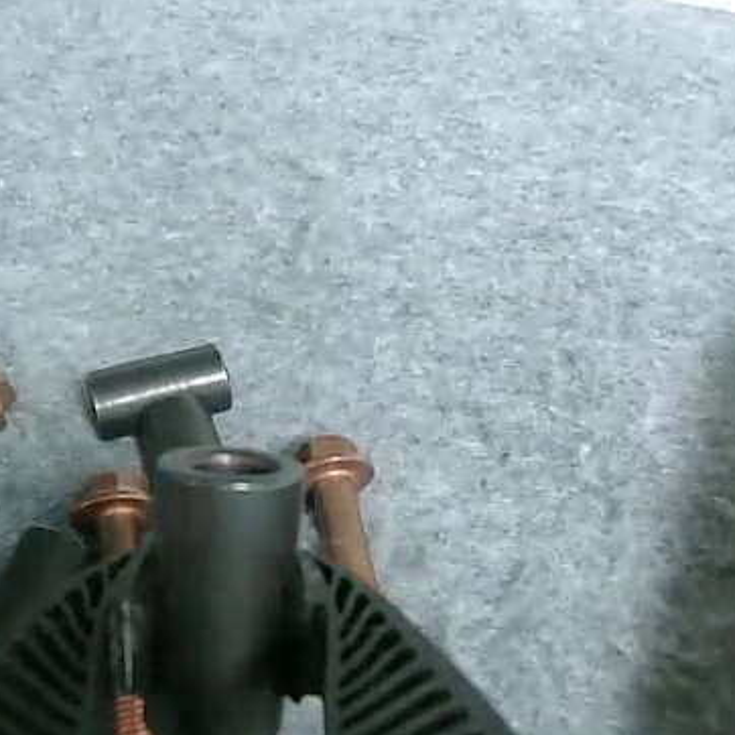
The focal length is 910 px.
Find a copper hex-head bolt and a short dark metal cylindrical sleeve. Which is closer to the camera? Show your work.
Copper hex-head bolt: pixel (340, 472), depth ≈ 21.4 cm
Short dark metal cylindrical sleeve: pixel (228, 504), depth ≈ 11.2 cm
Depths: 11.2 < 21.4
Closer: short dark metal cylindrical sleeve
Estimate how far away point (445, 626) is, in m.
0.202
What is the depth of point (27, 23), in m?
0.355
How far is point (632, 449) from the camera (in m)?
0.234
